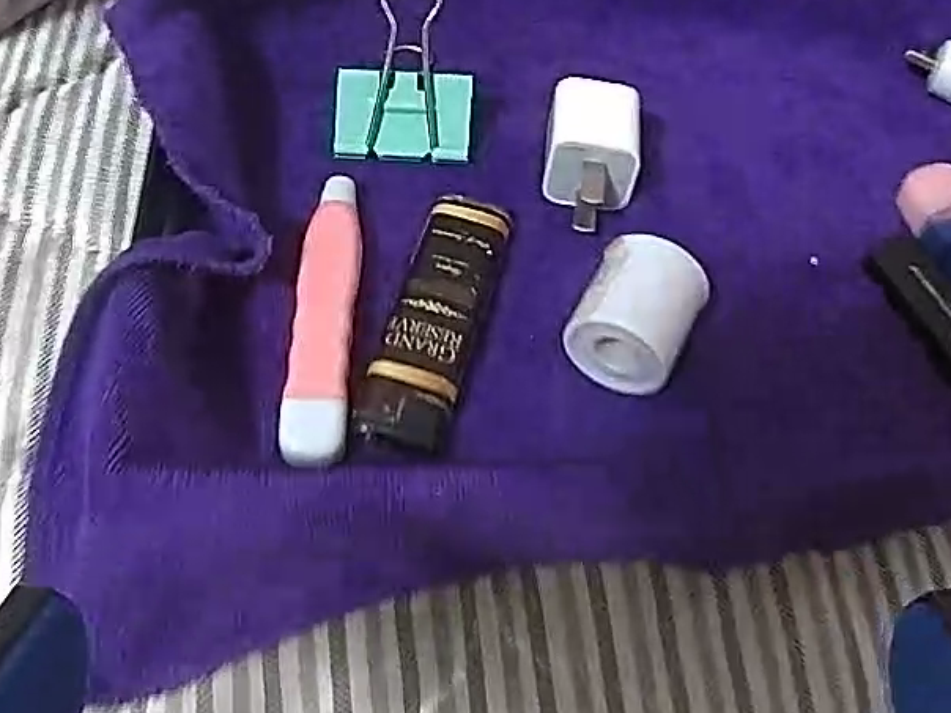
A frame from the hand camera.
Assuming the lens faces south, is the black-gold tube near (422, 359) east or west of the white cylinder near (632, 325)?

east

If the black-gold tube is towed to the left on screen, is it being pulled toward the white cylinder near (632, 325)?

no

